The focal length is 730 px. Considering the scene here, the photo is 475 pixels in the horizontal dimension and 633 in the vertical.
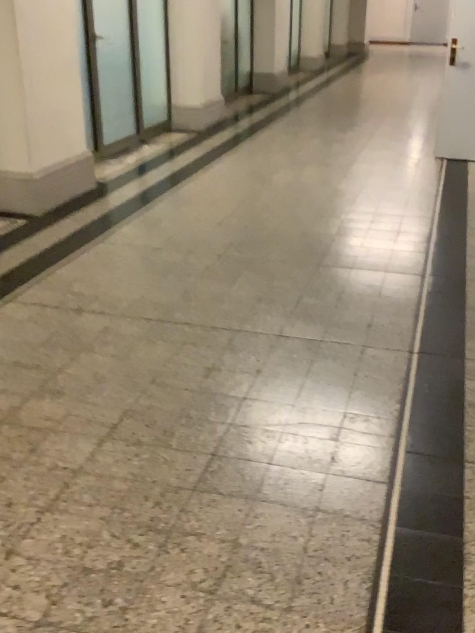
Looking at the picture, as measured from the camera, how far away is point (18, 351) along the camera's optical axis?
3242mm

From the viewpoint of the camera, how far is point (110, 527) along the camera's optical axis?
2.17m

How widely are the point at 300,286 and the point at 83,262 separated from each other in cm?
130

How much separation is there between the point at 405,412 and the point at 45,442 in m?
1.33

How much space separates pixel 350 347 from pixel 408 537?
1240 millimetres

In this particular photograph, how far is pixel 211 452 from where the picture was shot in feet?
8.30

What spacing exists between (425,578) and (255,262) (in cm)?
257

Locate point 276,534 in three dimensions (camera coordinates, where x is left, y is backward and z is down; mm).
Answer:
(-115, -2138, 645)

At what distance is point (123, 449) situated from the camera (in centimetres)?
255

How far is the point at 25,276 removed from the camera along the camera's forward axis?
4.10 metres

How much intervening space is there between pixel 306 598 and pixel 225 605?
0.22 m

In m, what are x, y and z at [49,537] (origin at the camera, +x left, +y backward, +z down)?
(0.55, -2.14, 0.65)

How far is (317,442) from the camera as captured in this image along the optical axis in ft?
8.46

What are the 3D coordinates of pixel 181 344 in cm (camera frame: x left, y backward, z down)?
(25, -330, 13)

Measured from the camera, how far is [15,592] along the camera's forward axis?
1.95 metres

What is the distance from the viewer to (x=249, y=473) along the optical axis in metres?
2.42

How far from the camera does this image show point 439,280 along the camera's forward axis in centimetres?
403

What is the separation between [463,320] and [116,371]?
66.8 inches
